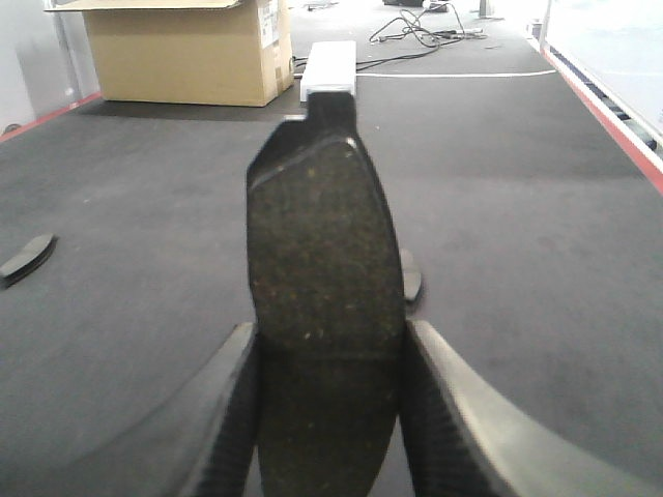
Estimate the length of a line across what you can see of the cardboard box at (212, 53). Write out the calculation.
True span ≈ 50.2 cm
Edge pixels: (93, 53), (291, 53)
Apparent span = 291 − 93 = 198 px
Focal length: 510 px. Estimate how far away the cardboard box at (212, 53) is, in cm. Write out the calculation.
Distance from the camera = focal length × true span / apparent span = 510 × 50.2 / 198 = 129.3 cm
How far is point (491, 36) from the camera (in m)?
2.02
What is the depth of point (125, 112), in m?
1.30
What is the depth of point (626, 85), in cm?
108.1
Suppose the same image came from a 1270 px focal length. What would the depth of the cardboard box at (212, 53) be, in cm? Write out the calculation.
Distance from the camera = focal length × true span / apparent span = 1270 × 50.2 / 198 = 322.0 cm
